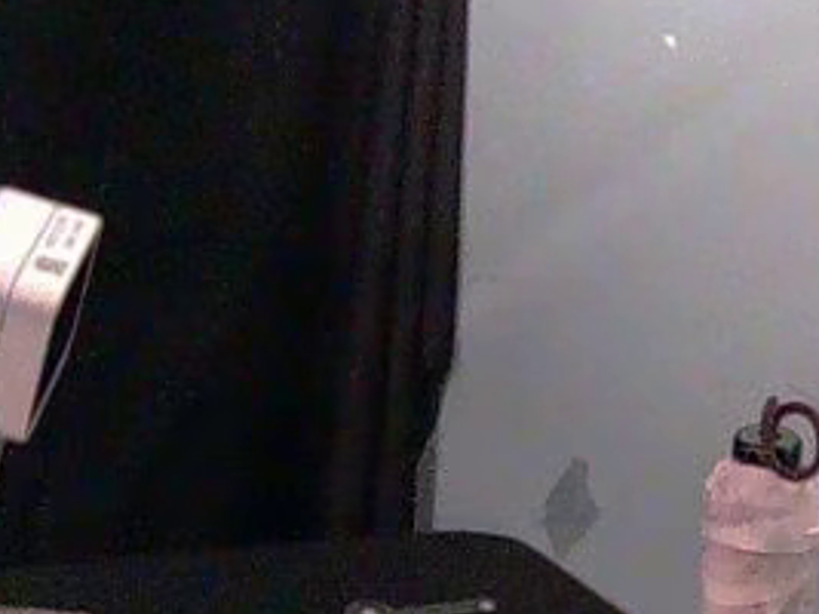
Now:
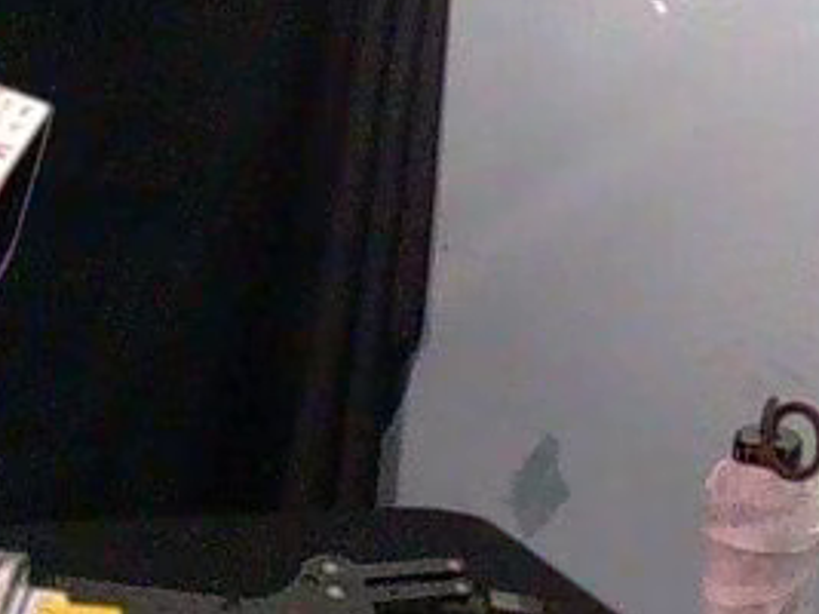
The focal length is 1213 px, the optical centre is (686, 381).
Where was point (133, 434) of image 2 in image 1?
[177, 469]
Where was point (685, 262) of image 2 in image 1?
[702, 289]
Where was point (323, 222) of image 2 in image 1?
[352, 257]
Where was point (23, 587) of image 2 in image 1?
out of view
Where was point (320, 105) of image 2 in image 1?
[345, 144]
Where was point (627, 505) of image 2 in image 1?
[654, 525]
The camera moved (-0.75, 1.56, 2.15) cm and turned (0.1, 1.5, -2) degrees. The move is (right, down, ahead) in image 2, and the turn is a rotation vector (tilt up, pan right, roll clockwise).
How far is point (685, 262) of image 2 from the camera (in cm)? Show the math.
Match in image 1: (702, 289)
Lens distortion: small
With the camera's turn undone = (702, 289) rotated by (-0.1, -1.5, 2) degrees = (673, 291)
Shift in y = 291 - 262 = 29 px
Pixels from centre = 291 - 381 = -90 px
Depth = (focal length * move down - pixels from centre * move ahead) / shift = (1213 * 1.56 - (-90) * 2.15) / 29 = (1892.28 - (-193.5)) / 29 = 2085.78 / 29 = 71.9 cm
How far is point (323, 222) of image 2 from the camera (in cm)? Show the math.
Match in image 1: (352, 257)
Lens distortion: small
With the camera's turn undone = (352, 257) rotated by (-0.1, -1.5, 2) degrees = (322, 246)
Shift in y = 246 - 222 = 24 px
Pixels from centre = 246 - 381 = -135 px
Depth = (focal length * move down - pixels from centre * move ahead) / shift = (1213 * 1.56 - (-135) * 2.15) / 24 = (1892.28 - (-290.25)) / 24 = 2182.53 / 24 = 90.9 cm
